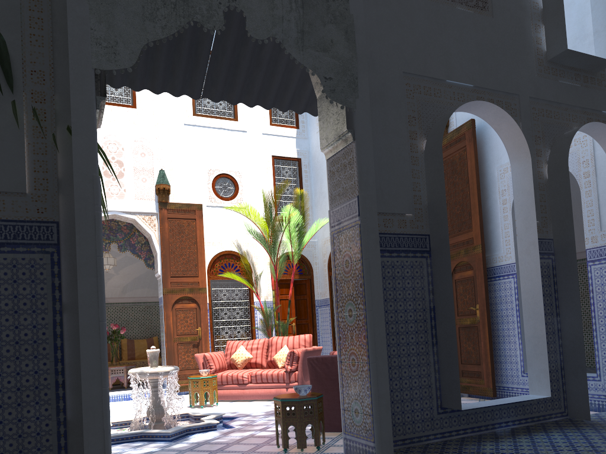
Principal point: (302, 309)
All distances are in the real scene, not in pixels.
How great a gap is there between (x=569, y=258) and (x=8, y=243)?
9.70 feet

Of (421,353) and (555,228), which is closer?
(421,353)

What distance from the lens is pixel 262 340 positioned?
20.2ft

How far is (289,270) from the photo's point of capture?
755 cm

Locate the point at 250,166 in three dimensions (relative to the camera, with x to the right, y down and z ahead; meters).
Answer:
(-0.75, -2.03, 7.39)

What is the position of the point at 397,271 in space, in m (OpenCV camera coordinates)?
(0.50, -0.20, 2.71)

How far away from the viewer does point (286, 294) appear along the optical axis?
7.52 m

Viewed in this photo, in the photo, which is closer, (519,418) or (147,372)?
(519,418)

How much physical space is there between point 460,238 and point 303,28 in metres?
3.04

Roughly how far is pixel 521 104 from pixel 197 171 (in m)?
4.81

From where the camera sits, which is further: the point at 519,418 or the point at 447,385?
the point at 519,418

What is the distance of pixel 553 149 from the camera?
3252mm

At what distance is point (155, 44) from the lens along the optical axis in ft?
9.01

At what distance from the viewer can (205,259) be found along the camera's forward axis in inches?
273

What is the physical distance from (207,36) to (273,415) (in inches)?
116

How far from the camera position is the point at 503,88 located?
10.2ft

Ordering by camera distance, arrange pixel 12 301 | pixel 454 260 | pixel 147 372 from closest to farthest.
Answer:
pixel 12 301
pixel 147 372
pixel 454 260

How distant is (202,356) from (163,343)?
110 centimetres

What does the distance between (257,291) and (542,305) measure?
13.8 ft

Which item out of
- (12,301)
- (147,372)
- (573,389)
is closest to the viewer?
(12,301)

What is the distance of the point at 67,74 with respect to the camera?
82.6 inches

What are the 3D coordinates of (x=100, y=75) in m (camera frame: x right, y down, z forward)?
(-0.82, -0.94, 2.10)

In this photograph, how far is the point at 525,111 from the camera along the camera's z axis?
3.19m
